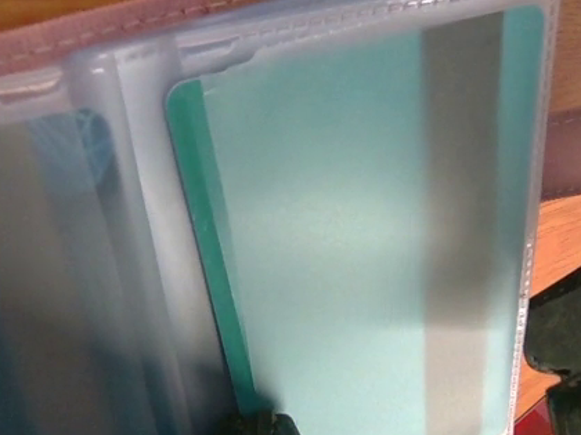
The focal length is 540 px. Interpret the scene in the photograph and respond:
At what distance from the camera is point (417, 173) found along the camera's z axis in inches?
3.22

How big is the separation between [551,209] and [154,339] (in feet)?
0.368

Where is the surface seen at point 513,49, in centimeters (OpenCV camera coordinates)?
(3.1, -2.4, 8.0)

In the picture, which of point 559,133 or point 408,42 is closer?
point 408,42

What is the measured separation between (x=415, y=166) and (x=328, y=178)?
0.045 ft

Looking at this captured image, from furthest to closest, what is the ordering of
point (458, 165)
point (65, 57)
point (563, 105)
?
point (563, 105) > point (458, 165) > point (65, 57)

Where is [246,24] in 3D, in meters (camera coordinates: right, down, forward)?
(-0.006, -0.024, 0.070)

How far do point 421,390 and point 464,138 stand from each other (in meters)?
0.048

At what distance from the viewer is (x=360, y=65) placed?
72 mm

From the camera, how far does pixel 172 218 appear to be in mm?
73

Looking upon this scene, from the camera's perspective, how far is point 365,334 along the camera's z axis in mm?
91

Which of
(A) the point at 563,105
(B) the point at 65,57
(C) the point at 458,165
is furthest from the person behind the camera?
(A) the point at 563,105

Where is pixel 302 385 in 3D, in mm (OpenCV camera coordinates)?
(2, 29, 91)

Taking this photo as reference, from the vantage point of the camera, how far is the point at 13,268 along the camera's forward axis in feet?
0.212

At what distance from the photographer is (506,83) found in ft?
0.267

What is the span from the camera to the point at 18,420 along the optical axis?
7.0cm

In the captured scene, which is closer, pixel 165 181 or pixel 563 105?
pixel 165 181

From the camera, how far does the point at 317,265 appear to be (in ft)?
0.270

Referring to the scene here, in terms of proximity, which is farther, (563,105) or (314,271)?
(563,105)

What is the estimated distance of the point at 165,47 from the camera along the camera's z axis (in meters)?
0.065

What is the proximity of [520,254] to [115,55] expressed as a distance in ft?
0.241

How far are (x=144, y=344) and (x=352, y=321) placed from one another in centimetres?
3.4

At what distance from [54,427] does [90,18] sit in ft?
0.182
